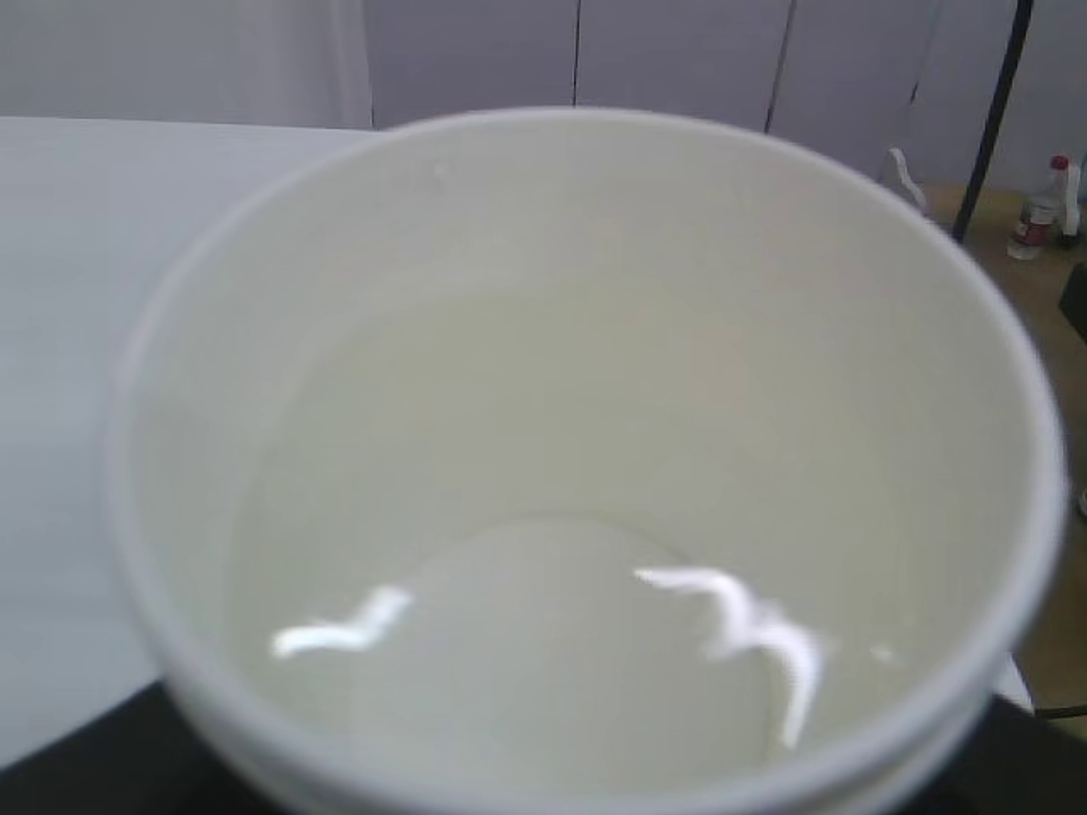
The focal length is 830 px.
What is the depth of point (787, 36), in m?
1.288
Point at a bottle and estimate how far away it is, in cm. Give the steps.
Position in the image: (1043, 207)
Opposite edges: (1015, 256), (1068, 165)
Span in the image = sqrt((1068 - 1015)**2 + (256 - 165)**2) = 105 px
Actual span ~ 18.9 cm
Depth = focal length * actual span / span in the image = 830 * 18.9 / 105 = 149.4 cm
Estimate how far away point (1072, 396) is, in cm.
114.9
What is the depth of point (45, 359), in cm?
34.3
